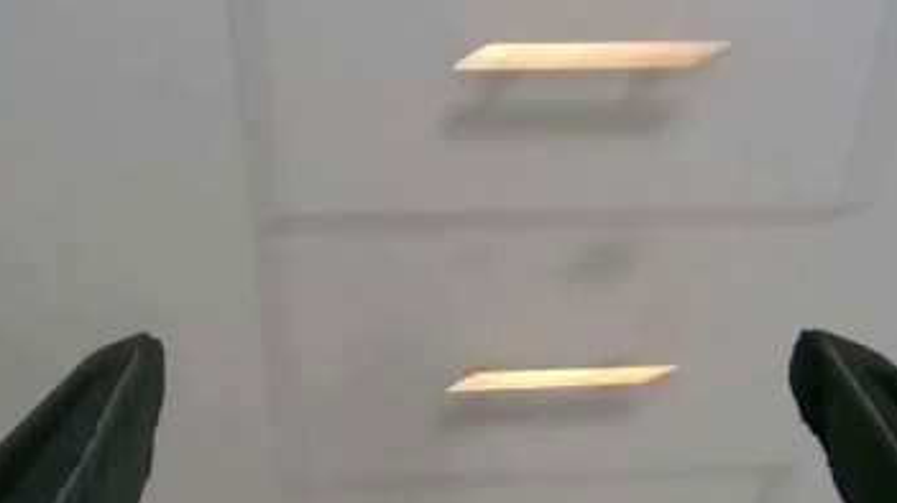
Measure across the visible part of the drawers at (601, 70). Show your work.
True span ≈ 39.3 cm
Opposite edges: (261, 70), (870, 70)
Apparent span = 870 - 261 = 609 px
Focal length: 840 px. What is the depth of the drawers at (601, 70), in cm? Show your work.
Distance from the camera = focal length × true span / apparent span = 840 × 39.3 / 609 = 54.2 cm
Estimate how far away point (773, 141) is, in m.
0.569
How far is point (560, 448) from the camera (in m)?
0.702
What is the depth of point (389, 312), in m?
0.618
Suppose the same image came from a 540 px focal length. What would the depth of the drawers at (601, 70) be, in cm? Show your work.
Distance from the camera = focal length × true span / apparent span = 540 × 39.3 / 609 = 34.8 cm
